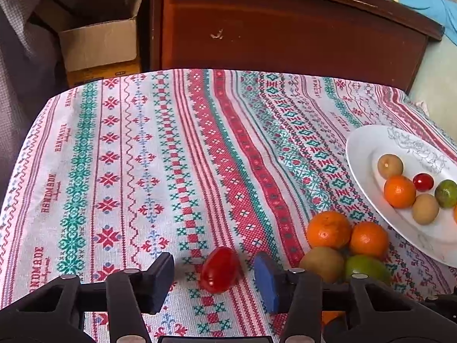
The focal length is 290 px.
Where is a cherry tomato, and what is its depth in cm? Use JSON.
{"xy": [220, 268], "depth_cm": 16.2}
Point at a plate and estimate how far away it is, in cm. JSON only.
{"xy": [442, 240], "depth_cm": 20.4}
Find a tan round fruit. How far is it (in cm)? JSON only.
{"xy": [324, 261], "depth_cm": 16.4}
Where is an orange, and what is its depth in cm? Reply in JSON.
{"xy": [328, 228], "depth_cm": 18.1}
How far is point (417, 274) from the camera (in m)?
0.182
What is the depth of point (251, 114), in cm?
30.7
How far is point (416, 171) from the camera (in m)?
0.276
